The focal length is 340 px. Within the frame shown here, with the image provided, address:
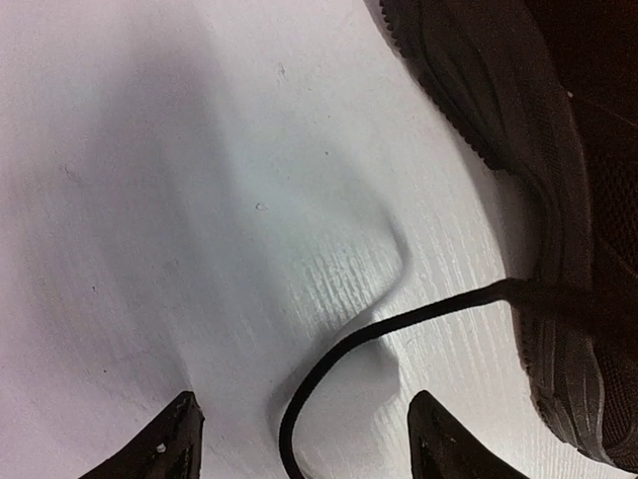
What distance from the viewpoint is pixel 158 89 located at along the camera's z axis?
8.8 centimetres

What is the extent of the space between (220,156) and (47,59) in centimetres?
7.6

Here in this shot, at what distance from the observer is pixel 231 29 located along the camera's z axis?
9.0cm

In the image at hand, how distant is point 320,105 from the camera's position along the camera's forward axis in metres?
0.096

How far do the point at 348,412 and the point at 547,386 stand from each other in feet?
0.253

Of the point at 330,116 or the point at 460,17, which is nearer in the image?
the point at 460,17

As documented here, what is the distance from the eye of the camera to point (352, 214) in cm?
9.9

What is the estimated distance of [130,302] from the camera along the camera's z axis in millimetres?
91

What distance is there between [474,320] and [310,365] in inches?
2.26

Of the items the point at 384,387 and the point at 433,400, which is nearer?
the point at 433,400

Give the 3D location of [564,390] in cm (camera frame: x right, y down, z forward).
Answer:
(8.9, 5.5, 9.5)

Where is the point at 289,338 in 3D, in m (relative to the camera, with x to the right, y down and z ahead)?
(-0.009, 0.029, 0.099)

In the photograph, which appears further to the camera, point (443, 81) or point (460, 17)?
point (443, 81)

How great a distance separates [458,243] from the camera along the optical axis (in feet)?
0.345

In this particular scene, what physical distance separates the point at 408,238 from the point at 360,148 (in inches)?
1.21

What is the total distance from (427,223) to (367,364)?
4.8 cm

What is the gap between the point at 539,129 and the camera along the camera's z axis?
0.068m

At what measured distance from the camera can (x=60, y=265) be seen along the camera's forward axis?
0.283 feet

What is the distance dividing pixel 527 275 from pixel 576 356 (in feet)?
0.117

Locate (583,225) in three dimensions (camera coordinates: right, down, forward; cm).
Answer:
(6.7, -0.3, 6.9)

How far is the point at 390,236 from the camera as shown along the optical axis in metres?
0.101
